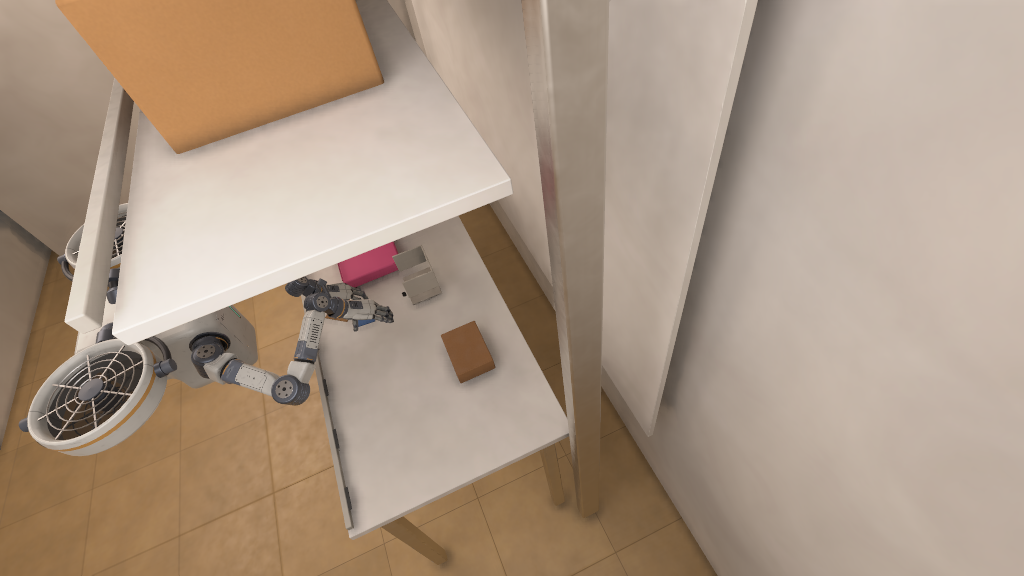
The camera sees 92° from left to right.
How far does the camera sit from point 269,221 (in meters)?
0.71

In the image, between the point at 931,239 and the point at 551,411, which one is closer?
the point at 931,239

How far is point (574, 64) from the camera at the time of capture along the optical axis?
1.816ft

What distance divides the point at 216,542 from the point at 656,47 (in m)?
2.69

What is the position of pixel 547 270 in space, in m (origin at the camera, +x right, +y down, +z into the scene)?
(0.152, -0.075, 2.124)

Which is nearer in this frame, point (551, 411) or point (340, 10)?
point (340, 10)

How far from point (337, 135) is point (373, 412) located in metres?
1.08

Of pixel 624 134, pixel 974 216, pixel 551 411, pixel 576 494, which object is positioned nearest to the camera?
pixel 974 216

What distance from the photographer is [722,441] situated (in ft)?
4.67

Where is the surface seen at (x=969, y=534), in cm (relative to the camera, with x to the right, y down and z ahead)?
(68.1, 36.7, 74.0)

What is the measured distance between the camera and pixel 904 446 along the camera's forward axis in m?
0.79

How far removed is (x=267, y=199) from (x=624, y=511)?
1977mm

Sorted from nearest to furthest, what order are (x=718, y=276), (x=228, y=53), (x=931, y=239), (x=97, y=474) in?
(x=931, y=239), (x=228, y=53), (x=718, y=276), (x=97, y=474)

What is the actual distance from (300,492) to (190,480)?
24.09 inches

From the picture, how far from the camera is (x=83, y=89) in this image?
9.991 feet

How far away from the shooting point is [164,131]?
0.82 metres

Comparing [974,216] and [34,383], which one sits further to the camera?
[34,383]

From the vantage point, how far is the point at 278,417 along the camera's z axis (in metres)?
2.65

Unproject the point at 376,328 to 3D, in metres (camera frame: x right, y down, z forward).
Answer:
(-0.508, 0.152, 1.862)

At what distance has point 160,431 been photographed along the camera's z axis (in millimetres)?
2696

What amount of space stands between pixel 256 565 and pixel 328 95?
2218 mm

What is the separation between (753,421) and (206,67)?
1.33 m

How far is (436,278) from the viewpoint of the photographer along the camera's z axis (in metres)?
1.97
